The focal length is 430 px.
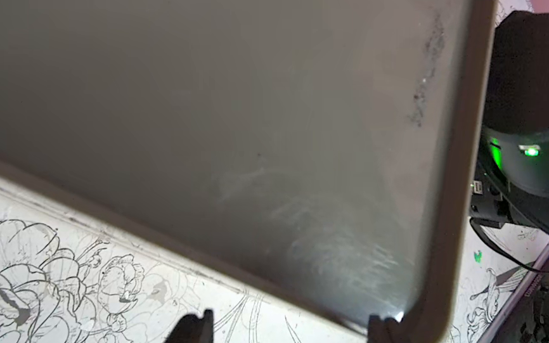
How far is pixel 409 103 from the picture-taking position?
13.4cm

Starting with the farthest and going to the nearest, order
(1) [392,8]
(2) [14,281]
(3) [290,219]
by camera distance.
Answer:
(2) [14,281] > (1) [392,8] > (3) [290,219]

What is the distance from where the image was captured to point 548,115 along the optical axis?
153 mm

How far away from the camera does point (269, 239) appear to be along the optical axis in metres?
0.104

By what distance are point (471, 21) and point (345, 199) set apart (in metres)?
0.092

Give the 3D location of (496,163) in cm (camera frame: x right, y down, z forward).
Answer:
(9.5, -0.4, 17.9)

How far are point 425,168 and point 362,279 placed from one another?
0.133 feet

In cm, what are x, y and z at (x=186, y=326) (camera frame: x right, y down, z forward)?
(-1.7, 2.7, 8.9)

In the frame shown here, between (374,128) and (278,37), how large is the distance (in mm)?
39

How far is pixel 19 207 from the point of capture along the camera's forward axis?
0.258 m

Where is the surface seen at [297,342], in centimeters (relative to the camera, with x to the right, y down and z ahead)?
(1.9, 12.1, 35.6)

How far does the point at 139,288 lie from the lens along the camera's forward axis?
0.293m

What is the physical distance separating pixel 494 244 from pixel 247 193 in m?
0.468

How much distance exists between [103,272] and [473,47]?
0.797ft

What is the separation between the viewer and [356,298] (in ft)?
0.384

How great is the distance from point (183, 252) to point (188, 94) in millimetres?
32

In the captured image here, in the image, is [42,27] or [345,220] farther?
[345,220]

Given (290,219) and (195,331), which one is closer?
(195,331)

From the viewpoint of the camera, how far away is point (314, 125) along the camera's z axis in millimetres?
114

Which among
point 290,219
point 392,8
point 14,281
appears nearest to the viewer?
point 290,219

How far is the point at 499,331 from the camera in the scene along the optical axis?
1.632 feet

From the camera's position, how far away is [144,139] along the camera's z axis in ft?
0.298

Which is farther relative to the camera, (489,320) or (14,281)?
(489,320)
